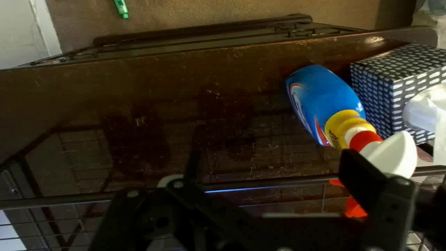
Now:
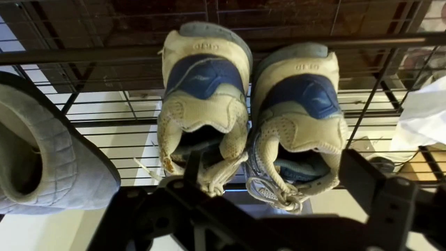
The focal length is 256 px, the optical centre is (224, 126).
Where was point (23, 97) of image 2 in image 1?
out of view
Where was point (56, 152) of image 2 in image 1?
out of view
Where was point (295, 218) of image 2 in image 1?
on the gripper
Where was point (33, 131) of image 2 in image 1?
out of view
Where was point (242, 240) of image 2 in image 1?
on the gripper
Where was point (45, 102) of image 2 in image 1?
out of view
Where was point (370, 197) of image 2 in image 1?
on the gripper
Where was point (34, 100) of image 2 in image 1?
out of view
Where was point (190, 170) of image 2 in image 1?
on the gripper
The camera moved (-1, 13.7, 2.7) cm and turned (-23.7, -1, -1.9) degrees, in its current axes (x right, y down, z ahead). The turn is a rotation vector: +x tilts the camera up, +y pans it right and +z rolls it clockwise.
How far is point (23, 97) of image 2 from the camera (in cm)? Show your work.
In image 1: out of view, so can't triangulate
Depth by eye ≈ 27.0 cm
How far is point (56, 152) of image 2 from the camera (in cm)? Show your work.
In image 1: out of view, so can't triangulate
Depth by eye ≈ 29.9 cm
